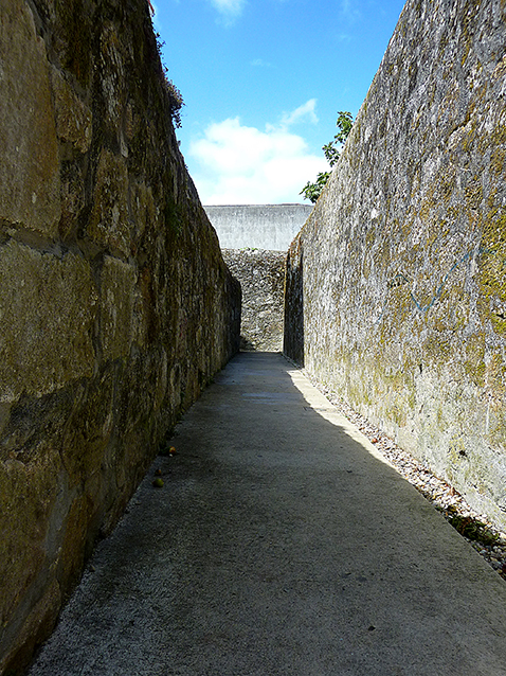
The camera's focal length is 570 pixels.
### distance from the weathered stone block at (110, 205) to the green plant on wall at (170, 88), in metres?
1.19 m

### What's the depth of the weathered stone block at (110, 205) in this frame, in metres?
2.39 m

### How far does the weathered stone block at (110, 205) extend at its longest, in metres?
0.42 m

